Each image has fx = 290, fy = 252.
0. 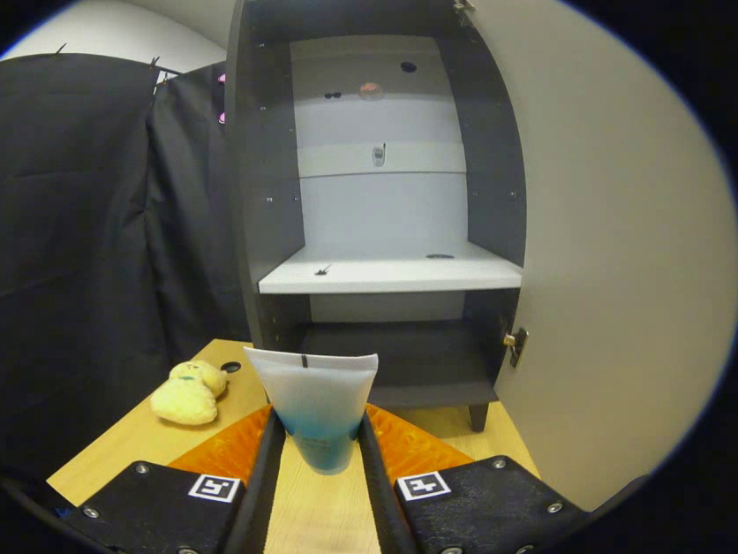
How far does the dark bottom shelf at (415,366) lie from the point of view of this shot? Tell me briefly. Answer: About 43.5 cm.
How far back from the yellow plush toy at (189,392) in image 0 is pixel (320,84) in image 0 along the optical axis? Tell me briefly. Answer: Around 9.1 cm, I think.
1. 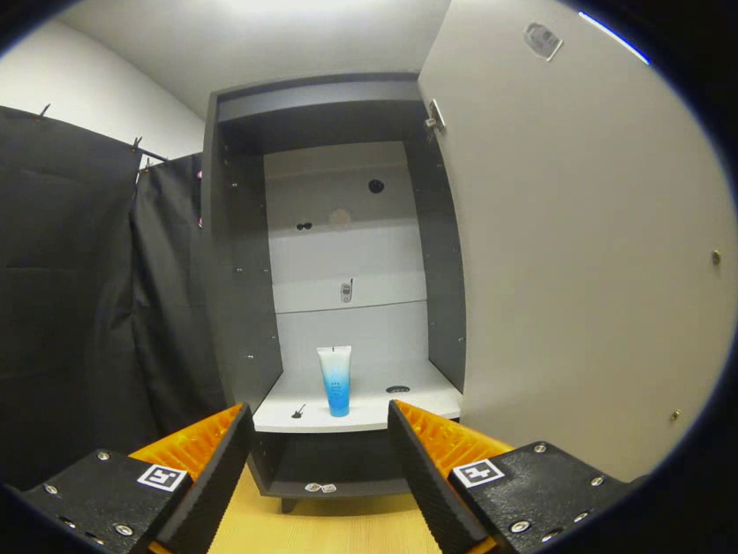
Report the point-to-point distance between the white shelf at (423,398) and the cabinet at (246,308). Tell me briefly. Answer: About 34.7 cm.
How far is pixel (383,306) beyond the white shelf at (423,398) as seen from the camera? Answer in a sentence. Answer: My estimate is 19.5 cm.
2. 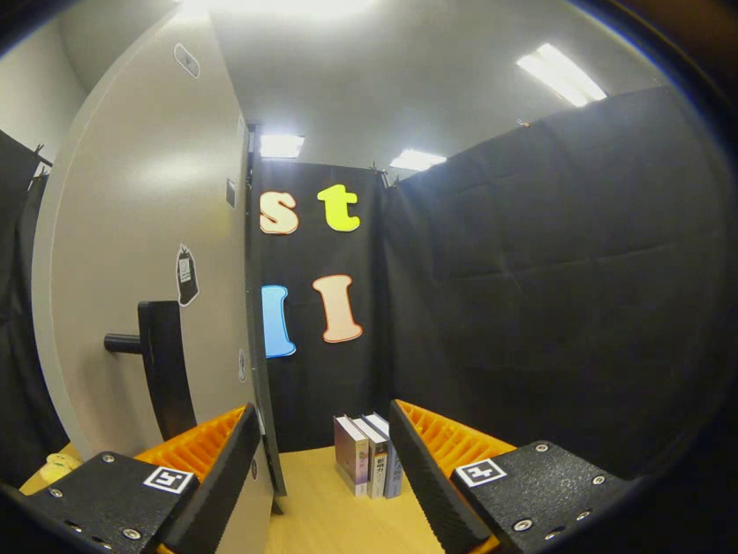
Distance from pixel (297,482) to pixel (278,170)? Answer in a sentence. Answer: It comes to 140.0 cm.
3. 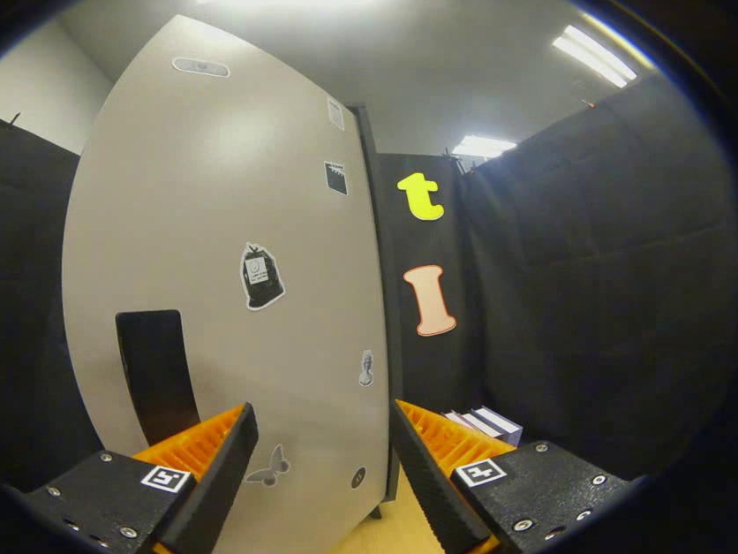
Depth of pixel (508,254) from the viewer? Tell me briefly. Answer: Roughly 103.8 cm.
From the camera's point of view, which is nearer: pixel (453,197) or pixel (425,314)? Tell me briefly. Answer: Looks like pixel (425,314).
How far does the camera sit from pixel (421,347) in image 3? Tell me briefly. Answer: Roughly 104.1 cm.
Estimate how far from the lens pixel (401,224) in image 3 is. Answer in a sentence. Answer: I'd say 119.0 cm.
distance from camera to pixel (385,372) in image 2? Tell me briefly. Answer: Depth: 113.4 cm.
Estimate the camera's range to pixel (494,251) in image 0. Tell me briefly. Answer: Close to 45.8 cm.
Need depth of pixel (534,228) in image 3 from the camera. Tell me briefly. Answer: Close to 93.7 cm.
